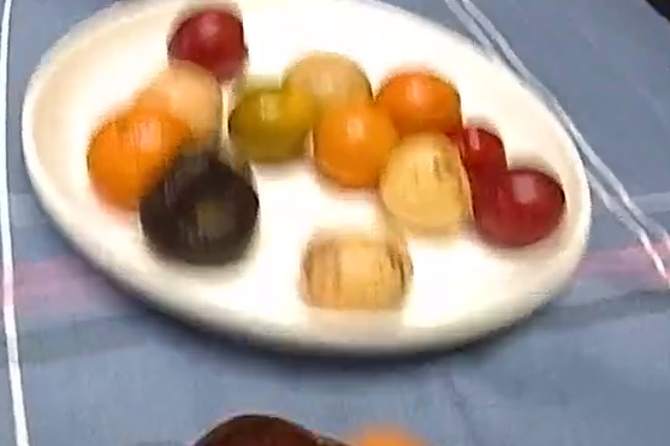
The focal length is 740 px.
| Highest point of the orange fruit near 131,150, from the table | 4.2 centimeters |
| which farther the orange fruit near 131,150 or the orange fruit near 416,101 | The orange fruit near 416,101 |
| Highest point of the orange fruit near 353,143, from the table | 3.3 centimeters |
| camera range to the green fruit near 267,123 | 31.2 centimeters |
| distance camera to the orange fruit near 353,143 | 31.0 centimeters |
